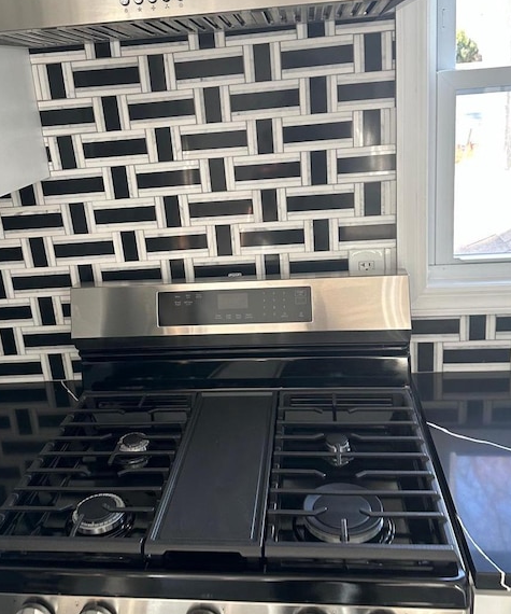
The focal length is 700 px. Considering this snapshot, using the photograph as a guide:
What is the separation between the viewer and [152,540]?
3.46ft

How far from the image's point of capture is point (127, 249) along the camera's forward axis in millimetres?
1696

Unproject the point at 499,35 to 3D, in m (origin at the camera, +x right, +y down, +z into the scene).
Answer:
(0.54, -0.60, 1.58)

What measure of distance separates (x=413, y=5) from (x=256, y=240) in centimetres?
60

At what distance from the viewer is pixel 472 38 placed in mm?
1591

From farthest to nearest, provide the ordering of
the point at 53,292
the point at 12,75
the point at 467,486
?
the point at 53,292 > the point at 12,75 > the point at 467,486

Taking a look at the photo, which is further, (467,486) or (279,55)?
(279,55)

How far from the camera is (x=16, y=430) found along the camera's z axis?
61.0 inches

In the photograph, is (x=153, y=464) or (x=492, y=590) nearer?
(x=492, y=590)

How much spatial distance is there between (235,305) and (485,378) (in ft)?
2.00

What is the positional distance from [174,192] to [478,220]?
0.73 metres

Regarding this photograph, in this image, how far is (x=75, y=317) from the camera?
1653mm

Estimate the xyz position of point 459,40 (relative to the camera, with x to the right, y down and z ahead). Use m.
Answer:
(0.46, -0.60, 1.60)

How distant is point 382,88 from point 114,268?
0.75 m

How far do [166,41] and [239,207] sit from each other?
397 mm

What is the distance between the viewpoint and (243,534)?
106 cm

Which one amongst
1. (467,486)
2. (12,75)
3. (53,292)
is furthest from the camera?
(53,292)

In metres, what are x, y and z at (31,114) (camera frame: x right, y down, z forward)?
(-0.50, -0.43, 1.56)

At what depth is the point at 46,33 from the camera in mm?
1258

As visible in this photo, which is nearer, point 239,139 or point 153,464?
point 153,464

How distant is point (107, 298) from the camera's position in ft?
5.35

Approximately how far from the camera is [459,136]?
5.39ft

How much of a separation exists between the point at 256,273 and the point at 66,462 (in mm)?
630
